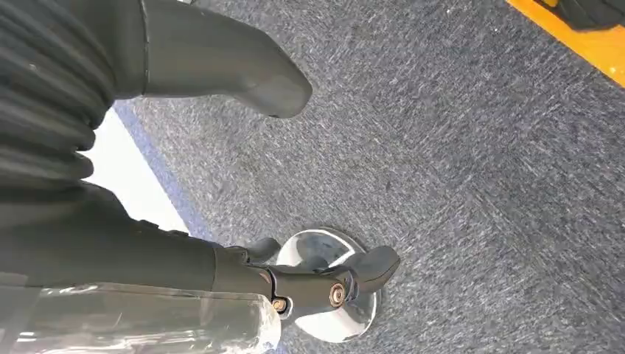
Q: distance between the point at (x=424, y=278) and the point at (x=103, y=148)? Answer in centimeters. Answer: 130.0
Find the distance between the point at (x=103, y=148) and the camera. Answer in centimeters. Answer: 129.7
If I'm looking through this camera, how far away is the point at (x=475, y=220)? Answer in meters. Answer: 0.663
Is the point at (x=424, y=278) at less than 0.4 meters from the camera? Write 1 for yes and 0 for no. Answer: 0
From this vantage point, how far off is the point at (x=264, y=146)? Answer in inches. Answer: 37.6
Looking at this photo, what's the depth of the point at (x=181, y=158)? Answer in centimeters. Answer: 118.7
